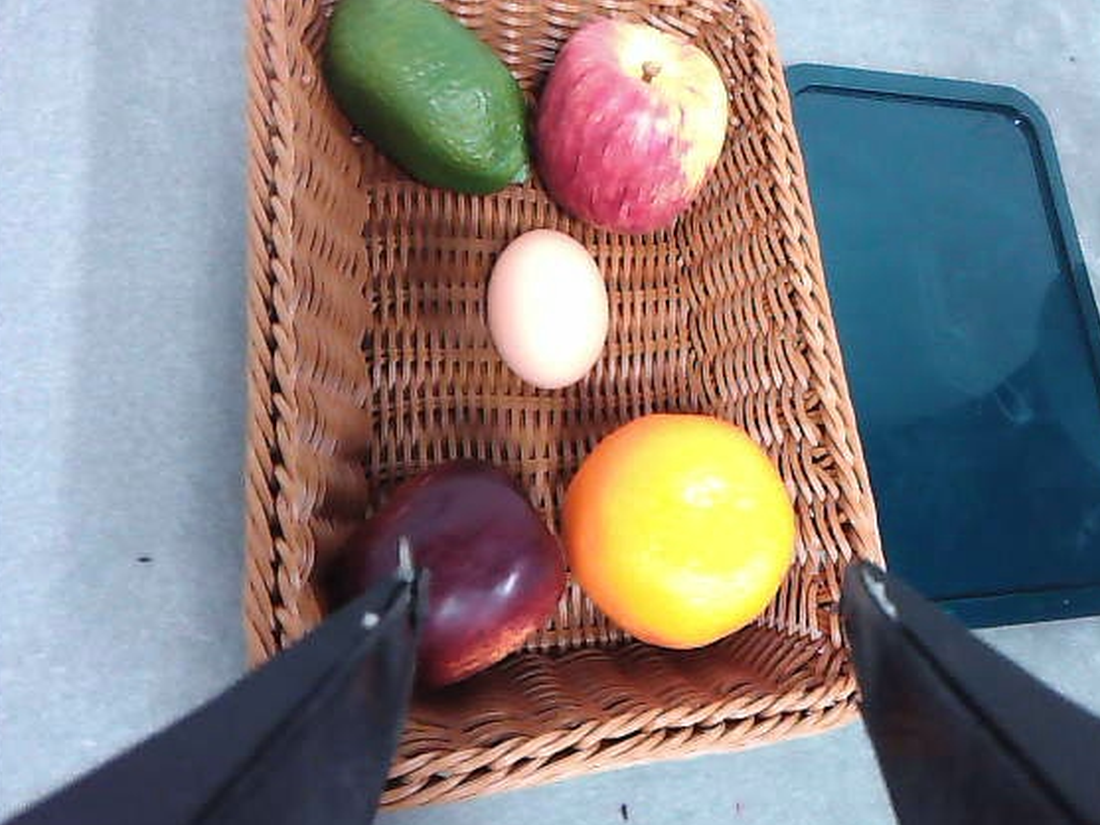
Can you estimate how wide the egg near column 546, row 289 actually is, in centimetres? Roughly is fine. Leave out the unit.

4

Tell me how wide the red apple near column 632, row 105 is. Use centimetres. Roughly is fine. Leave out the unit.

7

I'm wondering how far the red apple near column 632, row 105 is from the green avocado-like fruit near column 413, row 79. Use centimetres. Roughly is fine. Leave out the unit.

8

